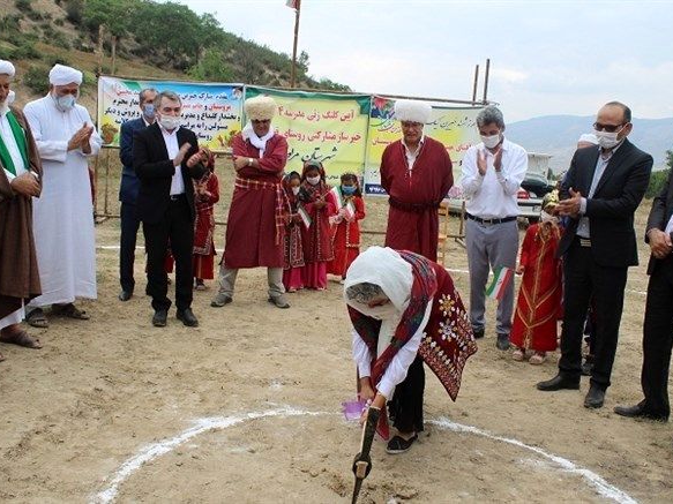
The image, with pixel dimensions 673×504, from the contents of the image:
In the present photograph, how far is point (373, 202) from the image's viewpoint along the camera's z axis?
1834cm

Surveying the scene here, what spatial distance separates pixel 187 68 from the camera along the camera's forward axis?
4724cm

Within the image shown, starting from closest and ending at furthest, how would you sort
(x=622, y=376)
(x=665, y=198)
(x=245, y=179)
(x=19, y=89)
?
1. (x=665, y=198)
2. (x=622, y=376)
3. (x=245, y=179)
4. (x=19, y=89)

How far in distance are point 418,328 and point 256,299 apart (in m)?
4.05

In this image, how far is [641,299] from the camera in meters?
8.93

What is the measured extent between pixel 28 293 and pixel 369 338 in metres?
2.82

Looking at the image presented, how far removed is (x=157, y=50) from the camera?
4933 cm

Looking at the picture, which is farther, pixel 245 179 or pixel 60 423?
pixel 245 179

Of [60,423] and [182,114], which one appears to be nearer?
[60,423]

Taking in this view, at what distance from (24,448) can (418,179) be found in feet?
11.8

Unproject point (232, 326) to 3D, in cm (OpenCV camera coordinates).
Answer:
(-95, 68, 642)

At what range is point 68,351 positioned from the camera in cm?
544

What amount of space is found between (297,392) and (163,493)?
1.62m

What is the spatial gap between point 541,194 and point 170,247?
1227 centimetres

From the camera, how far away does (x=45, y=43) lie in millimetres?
40111

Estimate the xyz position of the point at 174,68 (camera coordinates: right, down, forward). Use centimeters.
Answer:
(-1099, -1248, 4802)

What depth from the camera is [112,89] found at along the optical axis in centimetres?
1049

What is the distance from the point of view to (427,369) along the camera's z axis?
18.6ft

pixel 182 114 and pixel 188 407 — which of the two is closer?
pixel 188 407

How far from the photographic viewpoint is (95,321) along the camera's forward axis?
20.6 ft

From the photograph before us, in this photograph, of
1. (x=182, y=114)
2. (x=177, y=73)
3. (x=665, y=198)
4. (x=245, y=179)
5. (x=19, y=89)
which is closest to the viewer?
(x=665, y=198)

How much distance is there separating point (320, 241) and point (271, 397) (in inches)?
137

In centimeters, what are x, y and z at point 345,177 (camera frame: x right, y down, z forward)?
(11, -92, 867)
